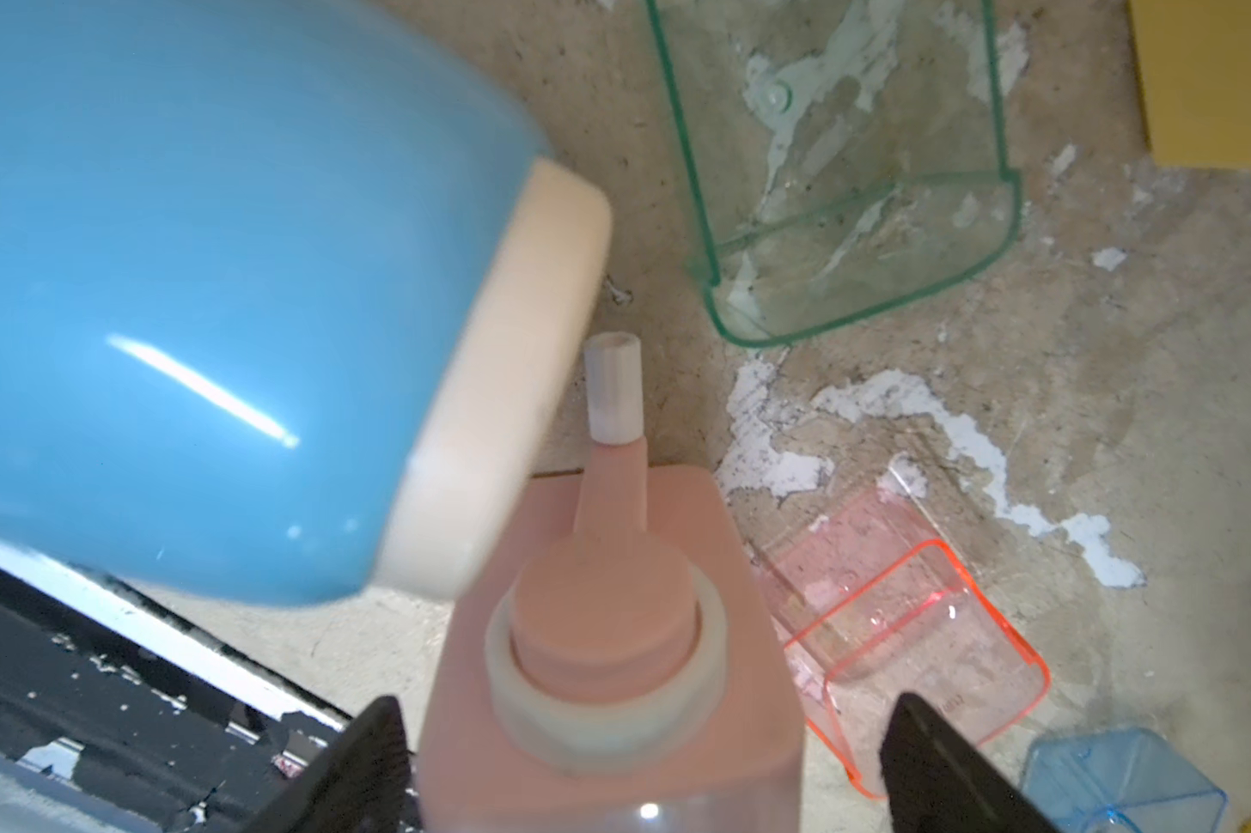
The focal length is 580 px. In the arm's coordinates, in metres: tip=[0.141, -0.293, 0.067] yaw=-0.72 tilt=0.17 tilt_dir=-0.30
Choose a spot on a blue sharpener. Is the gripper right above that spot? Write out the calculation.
Blue sharpener: at (147, 252)
Going straight down, the gripper lands at: (655, 729)
Offset right in the picture ≈ -0.037 m
Offset up in the picture ≈ 0.078 m
Picture right, in the arm's axes = (cos(yaw), sin(yaw)) = (cos(-0.72), sin(-0.72)) = (0.752, -0.659)
Picture up, in the arm's axes = (-sin(yaw), cos(yaw)) = (0.659, 0.752)
Move = offset right * picture right + offset up * picture up = -0.037 * (0.752, -0.659) + 0.078 * (0.659, 0.752) = (0.024, 0.083) m
Target = tip + move = (0.141, -0.293) + (0.024, 0.083) = (0.165, -0.210) m
Length of the move = sqrt(0.024^2 + 0.083^2) = 0.086 m
Lined up (within 0.02 m)? 0.086 >= 0.02, so no
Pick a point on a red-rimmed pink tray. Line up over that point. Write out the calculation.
Red-rimmed pink tray: at (906, 638)
Going straight down, the gripper lands at: (655, 729)
Offset right in the picture ≈ 0.087 m
Offset up in the picture ≈ -0.047 m (measured parallel to the ground, though from here the point appears above the landing spot)
Picture right, in the arm's axes = (cos(yaw), sin(yaw)) = (cos(-0.72), sin(-0.72)) = (0.752, -0.659)
Picture up, in the arm's axes = (-sin(yaw), cos(yaw)) = (0.659, 0.752)
Move = offset right * picture right + offset up * picture up = 0.087 * (0.752, -0.659) + (-0.047) * (0.659, 0.752) = (0.034, -0.093) m
Target = tip + move = (0.141, -0.293) + (0.034, -0.093) = (0.175, -0.386) m
Length of the move = sqrt(0.034^2 + (-0.093)^2) = 0.099 m
Already lined up (within 0.02 m)? 0.099 >= 0.02, so no
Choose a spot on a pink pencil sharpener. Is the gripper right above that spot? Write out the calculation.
Pink pencil sharpener: at (612, 753)
Going straight down, the gripper lands at: (655, 729)
Offset right in the picture ≈ -0.008 m
Offset up in the picture ≈ 0.020 m (measured parallel to the ground, though from here the point appears below the landing spot)
Picture right, in the arm's axes = (cos(yaw), sin(yaw)) = (cos(-0.72), sin(-0.72)) = (0.752, -0.659)
Picture up, in the arm's axes = (-sin(yaw), cos(yaw)) = (0.659, 0.752)
Move = offset right * picture right + offset up * picture up = -0.008 * (0.752, -0.659) + 0.020 * (0.659, 0.752) = (0.007, 0.020) m
Target = tip + move = (0.141, -0.293) + (0.007, 0.020) = (0.148, -0.273) m
Length of the move = sqrt(0.007^2 + 0.020^2) = 0.021 m
Lined up (within 0.02 m)? 0.021 >= 0.02, so no
